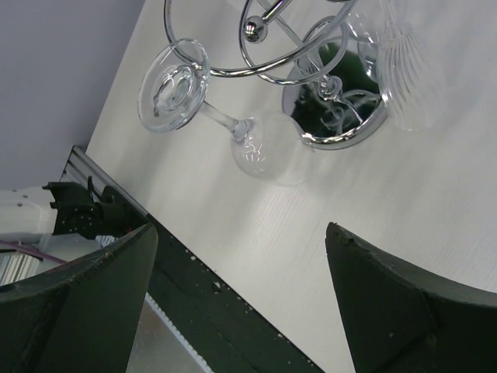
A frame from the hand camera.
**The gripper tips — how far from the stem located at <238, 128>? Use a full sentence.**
The stem located at <238, 128> is located 14.5 centimetres from the end effector's fingertips.

